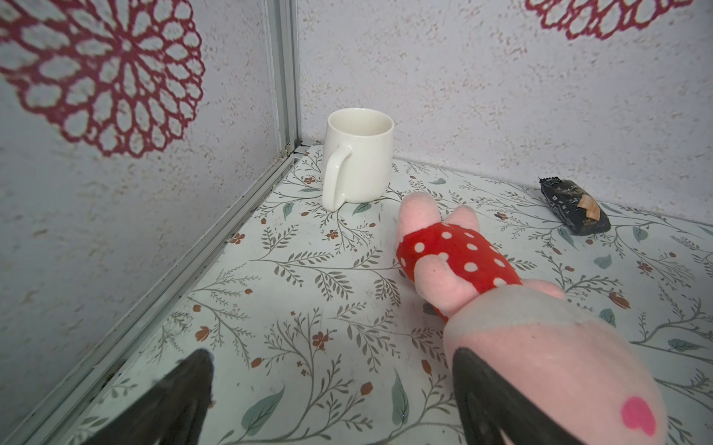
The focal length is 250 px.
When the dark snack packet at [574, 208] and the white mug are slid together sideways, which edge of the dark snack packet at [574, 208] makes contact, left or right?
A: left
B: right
A: left
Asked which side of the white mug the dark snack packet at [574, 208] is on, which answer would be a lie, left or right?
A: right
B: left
B: left
